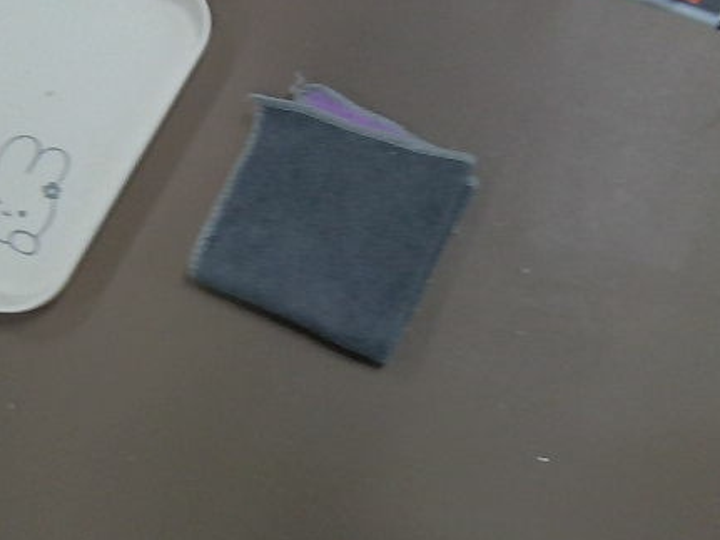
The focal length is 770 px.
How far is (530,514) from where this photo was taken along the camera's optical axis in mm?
364

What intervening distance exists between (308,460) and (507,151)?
0.197 m

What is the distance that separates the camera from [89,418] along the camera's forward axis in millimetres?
373

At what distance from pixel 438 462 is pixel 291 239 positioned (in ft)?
0.443

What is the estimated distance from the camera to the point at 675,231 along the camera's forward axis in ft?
1.350

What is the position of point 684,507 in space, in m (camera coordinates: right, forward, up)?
(0.154, 0.368, -0.113)

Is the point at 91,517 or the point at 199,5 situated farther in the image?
the point at 199,5

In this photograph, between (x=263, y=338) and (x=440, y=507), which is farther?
(x=263, y=338)

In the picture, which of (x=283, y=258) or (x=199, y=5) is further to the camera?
(x=199, y=5)

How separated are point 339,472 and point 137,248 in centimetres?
15.8

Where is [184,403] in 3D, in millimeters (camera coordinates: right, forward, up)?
(-87, 377, -66)

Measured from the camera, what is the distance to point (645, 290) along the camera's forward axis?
0.401 m

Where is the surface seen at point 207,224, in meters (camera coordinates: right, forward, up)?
(-0.080, 0.407, 0.024)

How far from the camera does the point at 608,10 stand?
1.499 feet

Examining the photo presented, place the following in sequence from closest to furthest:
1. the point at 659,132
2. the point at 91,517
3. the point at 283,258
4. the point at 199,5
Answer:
the point at 91,517
the point at 283,258
the point at 659,132
the point at 199,5

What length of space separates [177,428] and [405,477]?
0.113m

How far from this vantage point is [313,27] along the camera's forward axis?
0.453 m

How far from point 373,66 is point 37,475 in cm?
28.1

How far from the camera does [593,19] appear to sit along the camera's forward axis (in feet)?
1.492

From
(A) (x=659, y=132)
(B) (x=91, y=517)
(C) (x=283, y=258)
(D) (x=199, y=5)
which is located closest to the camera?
(B) (x=91, y=517)

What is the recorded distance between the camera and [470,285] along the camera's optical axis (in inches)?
15.80

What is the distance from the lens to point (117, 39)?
0.451 meters

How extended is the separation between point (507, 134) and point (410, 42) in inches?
3.09
